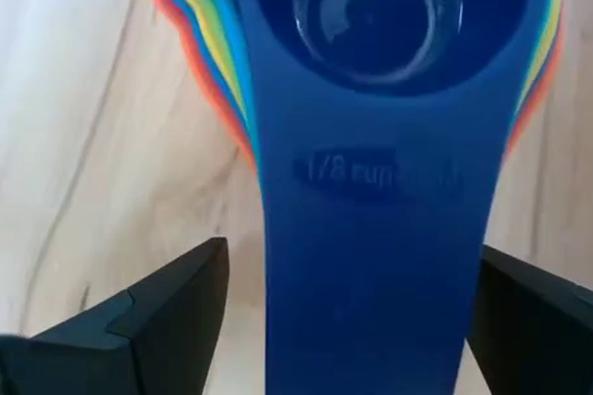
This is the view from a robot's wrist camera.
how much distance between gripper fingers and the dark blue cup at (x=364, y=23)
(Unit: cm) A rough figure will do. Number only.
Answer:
6
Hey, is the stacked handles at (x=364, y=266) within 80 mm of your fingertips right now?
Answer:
yes
